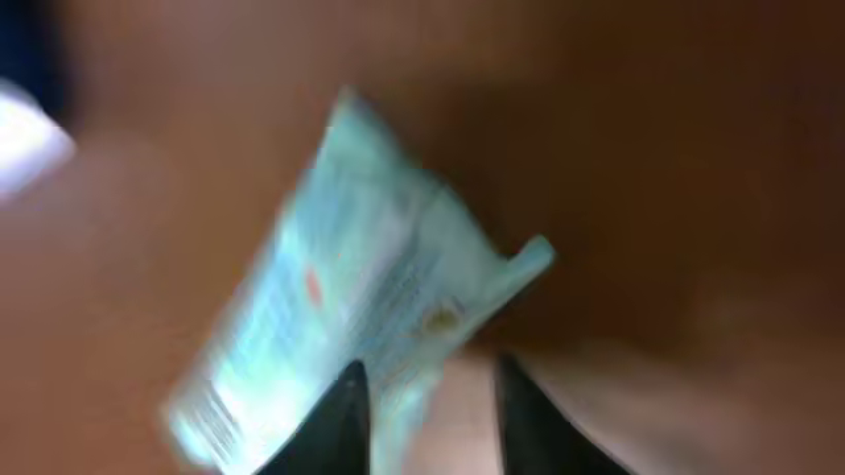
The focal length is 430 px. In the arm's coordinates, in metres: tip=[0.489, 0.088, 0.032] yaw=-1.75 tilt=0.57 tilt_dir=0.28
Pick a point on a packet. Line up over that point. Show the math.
Packet: pixel (357, 276)
Spot straight below the gripper: (450, 361)
Gap right in the picture ≈ -0.030 m
Gap up in the picture ≈ 0.025 m
Picture right, in the arm's axes = (cos(yaw), sin(yaw)) = (cos(-1.75), sin(-1.75)) = (-0.178, -0.984)
Picture up, in the arm's axes = (-sin(yaw), cos(yaw)) = (0.984, -0.178)
Move = gap right * picture right + gap up * picture up = -0.030 * (-0.178, -0.984) + 0.025 * (0.984, -0.178) = (0.030, 0.025) m
Goal = tip + move = (0.489, 0.088) + (0.030, 0.025) = (0.519, 0.113) m
Distance to move = sqrt(0.030^2 + 0.025^2) = 0.039 m
Already lined up (within 0.02 m)? 0.039 >= 0.02, so no
